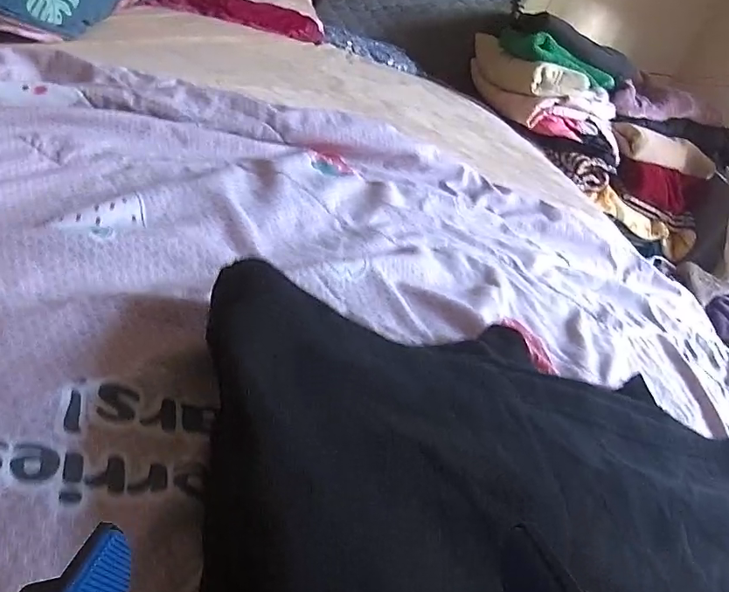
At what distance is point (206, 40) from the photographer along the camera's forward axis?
3.185 ft

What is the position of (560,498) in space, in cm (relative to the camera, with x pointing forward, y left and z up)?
(21.0, -8.7, -8.4)

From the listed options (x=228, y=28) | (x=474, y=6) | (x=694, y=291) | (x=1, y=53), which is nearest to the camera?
(x=1, y=53)

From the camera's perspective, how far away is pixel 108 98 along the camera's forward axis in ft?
1.282

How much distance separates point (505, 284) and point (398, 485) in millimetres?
289

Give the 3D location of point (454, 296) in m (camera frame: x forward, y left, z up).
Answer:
(0.375, -0.063, 0.001)

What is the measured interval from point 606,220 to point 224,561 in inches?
40.37

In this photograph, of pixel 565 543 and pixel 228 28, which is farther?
pixel 228 28

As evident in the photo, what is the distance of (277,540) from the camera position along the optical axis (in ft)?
0.447

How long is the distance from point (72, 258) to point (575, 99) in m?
1.618

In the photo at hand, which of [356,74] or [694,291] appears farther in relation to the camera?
[694,291]

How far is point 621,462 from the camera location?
0.265 m

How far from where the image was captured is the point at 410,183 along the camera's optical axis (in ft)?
1.781

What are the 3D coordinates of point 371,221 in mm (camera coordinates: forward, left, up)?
(430, -6, 60)

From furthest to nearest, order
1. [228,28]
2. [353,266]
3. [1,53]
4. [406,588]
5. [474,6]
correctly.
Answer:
1. [474,6]
2. [228,28]
3. [1,53]
4. [353,266]
5. [406,588]

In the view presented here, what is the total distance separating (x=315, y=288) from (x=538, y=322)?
0.209 metres

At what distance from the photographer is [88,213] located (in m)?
0.273

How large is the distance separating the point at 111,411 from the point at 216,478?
0.181 feet

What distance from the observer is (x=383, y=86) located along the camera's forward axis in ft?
3.907

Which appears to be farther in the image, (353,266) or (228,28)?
(228,28)

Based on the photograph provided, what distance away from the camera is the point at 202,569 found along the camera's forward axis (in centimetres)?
14.7

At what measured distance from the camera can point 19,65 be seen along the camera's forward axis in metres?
0.415

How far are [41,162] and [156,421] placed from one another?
0.754ft
